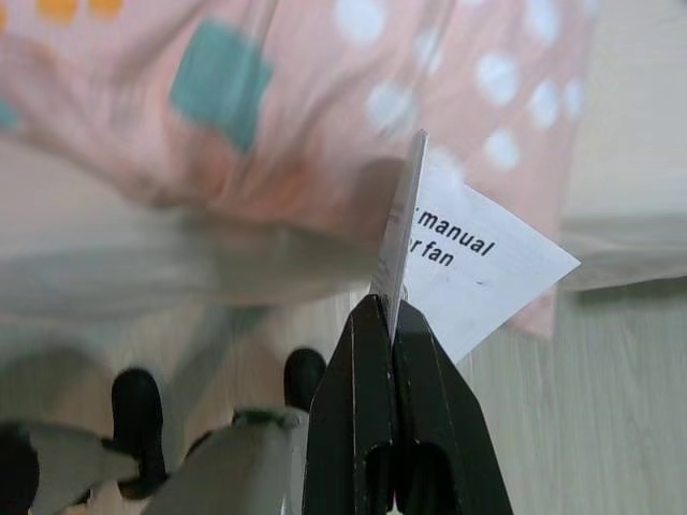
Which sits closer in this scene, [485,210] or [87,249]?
[485,210]

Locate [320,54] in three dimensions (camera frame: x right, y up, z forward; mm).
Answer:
(-6, 57, 126)

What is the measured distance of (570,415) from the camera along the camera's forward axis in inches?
28.28

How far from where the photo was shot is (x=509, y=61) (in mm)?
139

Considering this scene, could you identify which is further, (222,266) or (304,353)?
(304,353)

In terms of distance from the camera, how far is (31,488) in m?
0.384

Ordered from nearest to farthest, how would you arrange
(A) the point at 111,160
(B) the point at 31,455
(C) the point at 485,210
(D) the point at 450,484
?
(D) the point at 450,484
(C) the point at 485,210
(A) the point at 111,160
(B) the point at 31,455

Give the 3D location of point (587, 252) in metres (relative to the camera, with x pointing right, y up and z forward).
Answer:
(0.168, -0.002, 0.292)

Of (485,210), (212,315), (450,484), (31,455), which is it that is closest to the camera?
(450,484)

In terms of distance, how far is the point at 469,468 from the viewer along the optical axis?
0.203 feet

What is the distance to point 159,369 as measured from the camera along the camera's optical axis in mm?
655

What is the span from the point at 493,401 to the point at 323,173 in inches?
26.82

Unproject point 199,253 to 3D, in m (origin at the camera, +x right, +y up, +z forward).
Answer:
(-0.088, -0.003, 0.263)

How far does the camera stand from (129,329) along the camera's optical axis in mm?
661

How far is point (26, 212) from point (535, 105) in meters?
0.278

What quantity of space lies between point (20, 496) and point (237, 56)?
44.1 cm

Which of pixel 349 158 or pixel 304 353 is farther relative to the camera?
pixel 304 353

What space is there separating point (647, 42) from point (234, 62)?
27.5 cm

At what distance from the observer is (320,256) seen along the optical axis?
267 millimetres

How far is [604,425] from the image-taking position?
0.721m

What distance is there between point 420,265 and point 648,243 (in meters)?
0.250

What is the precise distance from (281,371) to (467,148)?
591mm

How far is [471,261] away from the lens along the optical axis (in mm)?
133
